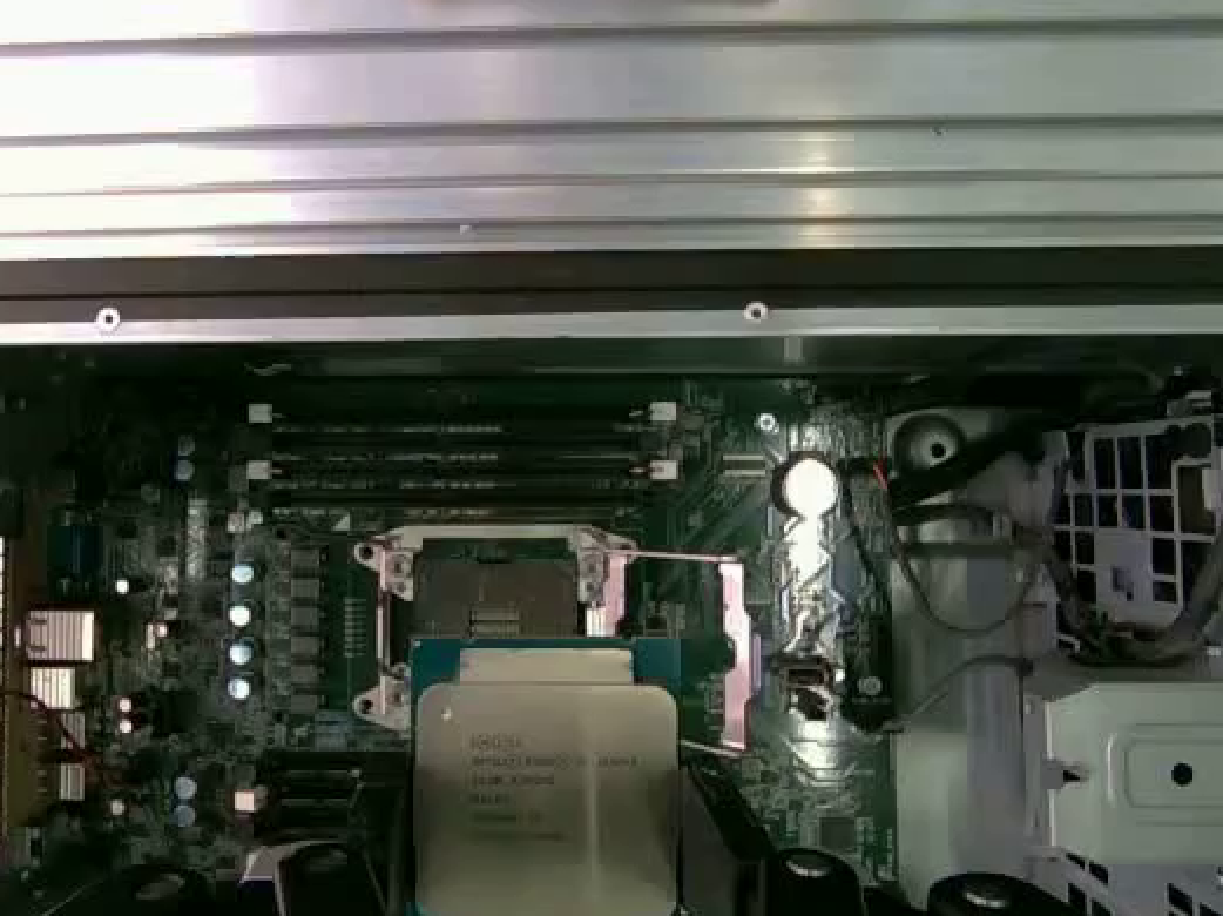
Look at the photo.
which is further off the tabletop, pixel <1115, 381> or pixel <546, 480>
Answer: Pixel <1115, 381>.
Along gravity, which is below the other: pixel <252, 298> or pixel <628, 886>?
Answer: Pixel <252, 298>.
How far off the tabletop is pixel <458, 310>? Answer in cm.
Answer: ~16.6cm.
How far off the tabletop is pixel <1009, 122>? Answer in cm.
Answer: ~0.0cm.
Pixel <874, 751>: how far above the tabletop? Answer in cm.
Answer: ~1.5cm.
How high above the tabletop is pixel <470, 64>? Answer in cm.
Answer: ~0.0cm.
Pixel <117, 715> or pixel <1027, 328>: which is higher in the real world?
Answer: Pixel <1027, 328>.
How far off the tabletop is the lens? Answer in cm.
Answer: ~36.0cm.
